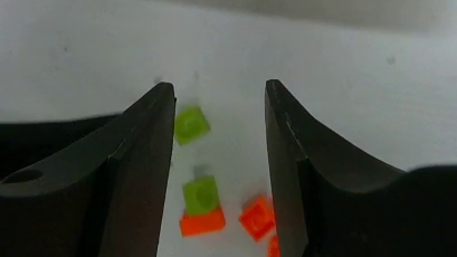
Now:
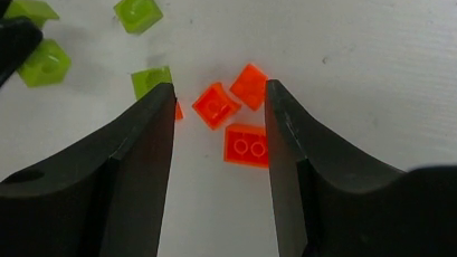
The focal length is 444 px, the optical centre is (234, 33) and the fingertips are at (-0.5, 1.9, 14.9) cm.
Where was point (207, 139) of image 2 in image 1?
[250, 249]
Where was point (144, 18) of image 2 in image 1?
[195, 132]
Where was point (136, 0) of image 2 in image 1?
[190, 117]
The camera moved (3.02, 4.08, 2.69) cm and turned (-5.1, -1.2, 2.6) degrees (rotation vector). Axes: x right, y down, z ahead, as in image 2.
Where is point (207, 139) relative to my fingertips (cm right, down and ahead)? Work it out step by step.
Match in image 1: (250, 249)
Lens distortion: small
Corrected for the turn = (250, 249) rotated by (5.1, 1.2, -2.6) degrees = (267, 201)
Parallax in y = 201 - 139 = 62 px
Pixels from centre = 201 - 33 = 168 px
Depth = (focal length × move down - pixels from centre × move ahead) / parallax = (444 × 4.08 - 168 × 2.69) / 62 = (1811.52 - 451.92) / 62 = 1359.6 / 62 = 21.9 cm
Right of the camera = (x - centre x) × depth / focal length = (207 - 234) × 21.9 / 444 = -1.3 cm
Down from the camera = (y - centre y) × depth / focal length = (139 - 33) × 21.9 / 444 = 5.2 cm
From the fingertips = (right, down, depth) - fingertips = (-1.3, 5.2, 21.9) - (-0.5, 1.9, 14.9) = (-0.8, 3.3, 7.0) cm
Between the fingers? no
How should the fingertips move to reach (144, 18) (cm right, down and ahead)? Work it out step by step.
Match in image 1: (195, 132)
Lens distortion: small
Corrected for the turn = (195, 132) rotated by (5.1, 1.2, -2.6) degrees = (208, 93)
Parallax in y = 93 - 18 = 75 px
Pixels from centre = 93 - 33 = 60 px
Depth = (focal length × move down - pixels from centre × move ahead) / parallax = (444 × 4.08 - 60 × 2.69) / 75 = (1811.52 - 161.4) / 75 = 1650.12 / 75 = 22.0 cm
Right of the camera = (x - centre x) × depth / focal length = (144 - 234) × 22.0 / 444 = -4.5 cm
Down from the camera = (y - centre y) × depth / focal length = (18 - 33) × 22.0 / 444 = -0.7 cm
From the fingertips = (right, down, depth) - fingertips = (-4.5, -0.7, 22.0) - (-0.5, 1.9, 14.9) = (-4.0, -2.6, 7.1) cm
Between the fingers? no
